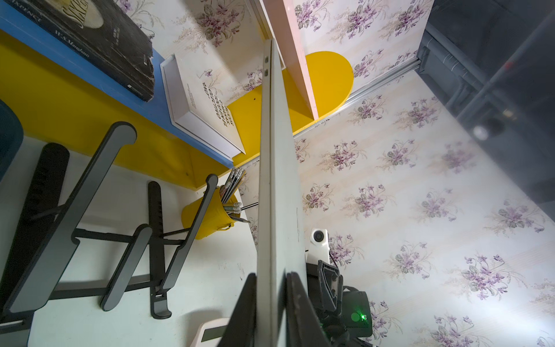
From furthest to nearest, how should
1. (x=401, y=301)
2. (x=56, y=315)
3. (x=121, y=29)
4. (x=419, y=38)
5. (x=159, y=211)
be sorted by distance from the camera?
(x=419, y=38) > (x=401, y=301) > (x=159, y=211) > (x=121, y=29) > (x=56, y=315)

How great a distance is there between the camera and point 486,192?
692mm

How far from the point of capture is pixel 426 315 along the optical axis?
2.144 ft

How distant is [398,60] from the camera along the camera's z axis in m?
0.836

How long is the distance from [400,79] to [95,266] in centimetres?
115.2

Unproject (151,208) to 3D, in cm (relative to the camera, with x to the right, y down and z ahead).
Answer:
(-25.6, 7.2, 40.8)

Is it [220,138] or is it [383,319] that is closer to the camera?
[220,138]

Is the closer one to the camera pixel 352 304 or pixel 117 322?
pixel 117 322

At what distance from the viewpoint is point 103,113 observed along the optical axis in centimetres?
39.5

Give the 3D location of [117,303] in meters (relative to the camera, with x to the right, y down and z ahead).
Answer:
(-0.220, 0.174, 0.274)

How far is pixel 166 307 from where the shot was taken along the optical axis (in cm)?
34.4

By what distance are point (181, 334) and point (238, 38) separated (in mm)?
648

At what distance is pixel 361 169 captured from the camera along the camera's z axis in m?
0.846

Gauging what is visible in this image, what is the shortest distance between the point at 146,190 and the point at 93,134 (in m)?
0.135

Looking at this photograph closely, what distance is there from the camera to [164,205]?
1.485 feet

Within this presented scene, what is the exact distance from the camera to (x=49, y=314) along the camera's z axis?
0.731ft

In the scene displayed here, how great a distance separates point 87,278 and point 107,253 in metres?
0.039

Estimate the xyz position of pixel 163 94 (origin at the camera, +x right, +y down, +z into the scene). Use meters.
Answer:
(-0.215, -0.141, 0.380)

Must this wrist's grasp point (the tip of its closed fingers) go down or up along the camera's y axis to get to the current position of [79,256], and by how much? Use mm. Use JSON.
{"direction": "down", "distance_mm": 61}

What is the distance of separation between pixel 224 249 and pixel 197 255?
0.124m

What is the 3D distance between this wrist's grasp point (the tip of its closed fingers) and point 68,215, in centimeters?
24.9

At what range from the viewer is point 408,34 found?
0.741 m

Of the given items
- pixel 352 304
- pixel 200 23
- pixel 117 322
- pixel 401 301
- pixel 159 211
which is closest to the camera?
pixel 117 322

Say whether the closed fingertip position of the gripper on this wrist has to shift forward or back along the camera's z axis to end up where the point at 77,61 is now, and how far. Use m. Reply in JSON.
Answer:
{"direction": "forward", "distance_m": 0.139}

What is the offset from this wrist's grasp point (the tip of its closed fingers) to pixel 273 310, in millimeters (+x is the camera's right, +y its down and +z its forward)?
(0, -8, -31)

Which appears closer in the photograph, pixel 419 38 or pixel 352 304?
pixel 352 304

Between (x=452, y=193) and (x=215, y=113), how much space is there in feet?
2.852
